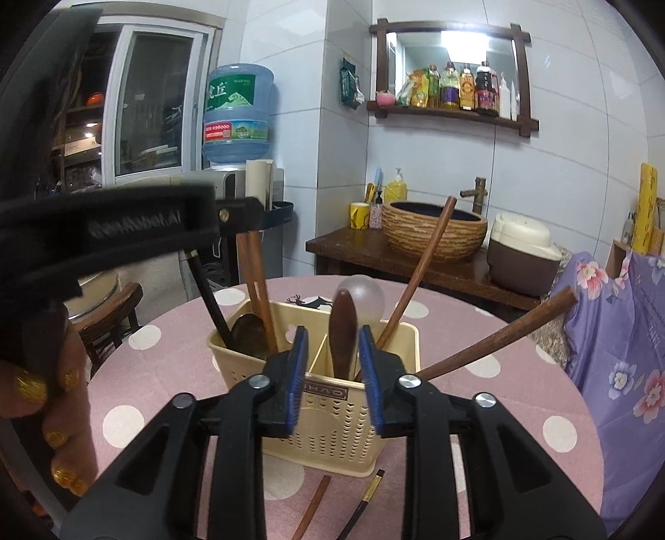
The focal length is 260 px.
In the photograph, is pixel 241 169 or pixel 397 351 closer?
pixel 397 351

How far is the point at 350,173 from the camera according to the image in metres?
1.044

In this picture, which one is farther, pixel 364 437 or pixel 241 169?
pixel 241 169

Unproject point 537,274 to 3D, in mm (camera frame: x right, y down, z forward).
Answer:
(528, 16, 506)

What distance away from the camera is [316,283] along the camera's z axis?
585 mm

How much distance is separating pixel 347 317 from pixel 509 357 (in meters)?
0.397

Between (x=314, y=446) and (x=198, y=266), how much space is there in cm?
17.3

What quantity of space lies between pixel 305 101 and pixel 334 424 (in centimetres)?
95.5

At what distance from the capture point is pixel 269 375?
0.088 m

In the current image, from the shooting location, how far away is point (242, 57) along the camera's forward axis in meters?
0.846

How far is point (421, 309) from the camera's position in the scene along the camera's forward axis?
49.9cm

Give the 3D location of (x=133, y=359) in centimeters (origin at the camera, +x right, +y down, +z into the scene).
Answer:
(-31.6, 14.5, 29.4)

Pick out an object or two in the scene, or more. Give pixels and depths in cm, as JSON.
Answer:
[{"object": "dark wooden spoon", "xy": [343, 336], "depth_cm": 12.9}, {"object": "cream perforated plastic utensil caddy", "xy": [333, 415], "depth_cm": 15.0}]

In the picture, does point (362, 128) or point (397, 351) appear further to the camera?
point (362, 128)

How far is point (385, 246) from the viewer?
34.43 inches

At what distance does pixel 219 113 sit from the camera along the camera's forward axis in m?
0.693

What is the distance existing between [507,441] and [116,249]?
0.116 m

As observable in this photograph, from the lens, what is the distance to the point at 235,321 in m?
0.182
